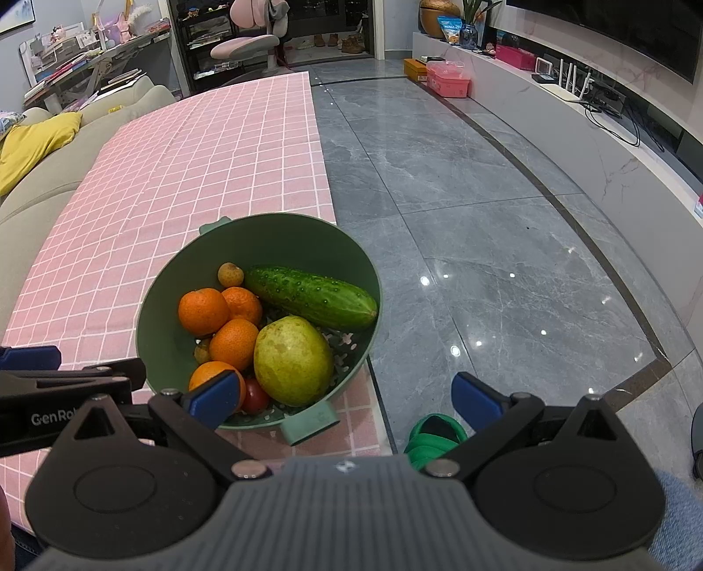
<question>Give me the depth of the pear seen at (292, 360). (in centimeters) Answer in a sentence.</question>
<answer>The range from the camera to the pear seen at (292, 360) is 22.7 centimeters.</answer>
<question>is the camera less than 60 centimeters away from pixel (242, 357)</question>
<answer>Yep</answer>
<question>In the actual world, the cucumber seen at (310, 297) is how far from the pear seen at (292, 360), in centimeters? Answer in a sentence.</question>
<answer>As the crow flies, the cucumber seen at (310, 297) to the pear seen at (292, 360) is 4.8 centimeters.</answer>
<question>Checking: how far is pixel (322, 186) from my camera right now, in centimeters? Answer in a sentence.</question>
<answer>The estimated depth of pixel (322, 186) from the camera is 44.7 centimeters.</answer>
<question>Quick sanity check: the cucumber seen at (310, 297) more than 10 centimeters out from the camera?</question>
<answer>Yep</answer>
<question>Is pixel (584, 341) more distant from the camera than 100 centimeters?</question>
<answer>Nope</answer>
<question>Of pixel (80, 366) and pixel (579, 287), which is a longer way from the camera? Answer in a sentence.</question>
<answer>Of the pair pixel (80, 366) and pixel (579, 287), the one farther out is pixel (579, 287).</answer>
<question>How far does the camera sit from pixel (514, 288), in centimeters? Answer in a sentence.</question>
<answer>From where the picture was taken, pixel (514, 288) is about 81.0 centimeters away.</answer>
